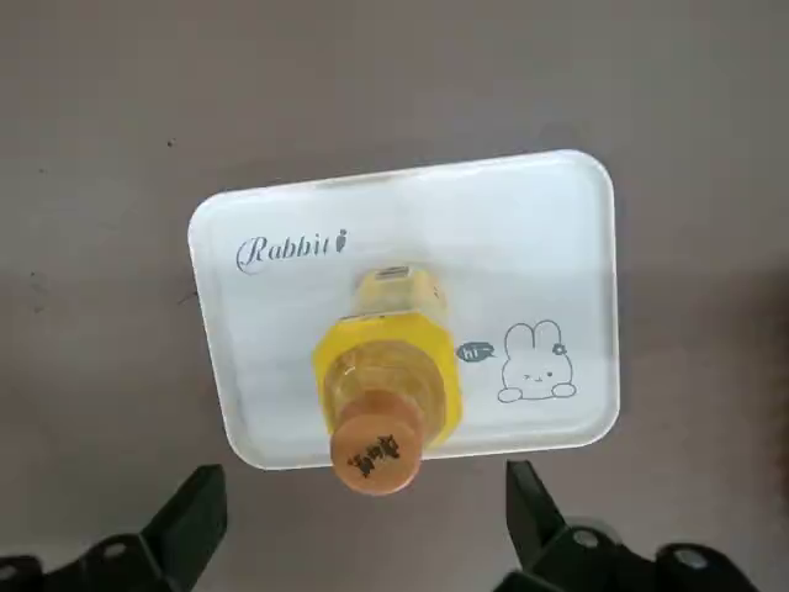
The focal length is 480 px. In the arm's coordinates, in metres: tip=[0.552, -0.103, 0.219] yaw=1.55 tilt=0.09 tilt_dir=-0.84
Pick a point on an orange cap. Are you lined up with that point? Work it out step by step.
Orange cap: at (376, 458)
Spot straight below the gripper: (369, 465)
Gap right in the picture ≈ 0.003 m
Gap up in the picture ≈ 0.006 m
Picture right, in the arm's axes = (cos(yaw), sin(yaw)) = (cos(1.55), sin(1.55)) = (0.021, 1.000)
Picture up, in the arm's axes = (-sin(yaw), cos(yaw)) = (-1.000, 0.021)
Move = gap right × picture right + gap up × picture up = 0.003 × (0.021, 1.000) + 0.006 × (-1.000, 0.021) = (-0.006, 0.003) m
Target = tip + move = (0.552, -0.103) + (-0.006, 0.003) = (0.546, -0.100) m
Distance to move = √((-0.006)² + 0.003²) = 0.007 m
Lined up (within 0.02 m)? 0.007 < 0.02, so yes
